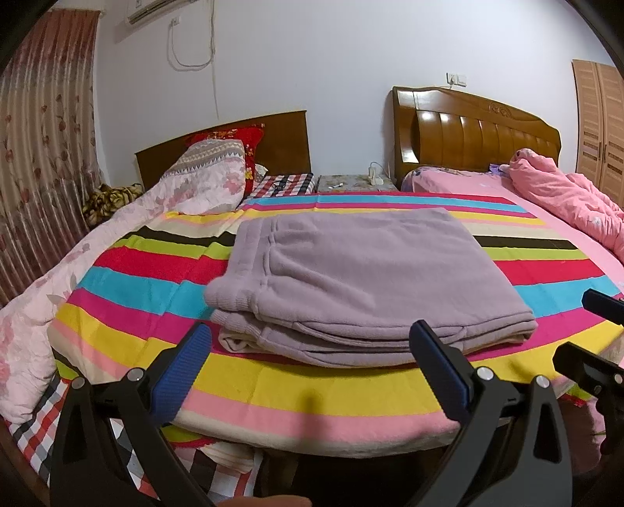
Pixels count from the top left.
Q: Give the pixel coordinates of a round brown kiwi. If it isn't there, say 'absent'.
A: absent
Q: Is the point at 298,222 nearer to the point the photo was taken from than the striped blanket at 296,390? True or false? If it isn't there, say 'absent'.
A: False.
